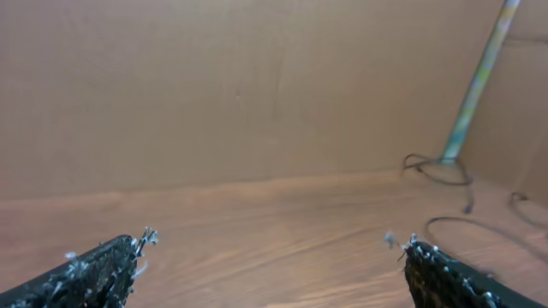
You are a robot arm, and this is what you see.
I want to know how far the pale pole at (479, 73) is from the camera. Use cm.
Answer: 92.2 cm
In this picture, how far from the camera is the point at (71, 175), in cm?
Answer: 58.7 cm
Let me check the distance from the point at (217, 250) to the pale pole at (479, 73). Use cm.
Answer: 100.2 cm
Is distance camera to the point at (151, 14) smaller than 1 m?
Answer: yes
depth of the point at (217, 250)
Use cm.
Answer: 49.1 cm
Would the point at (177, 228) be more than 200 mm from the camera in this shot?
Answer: yes
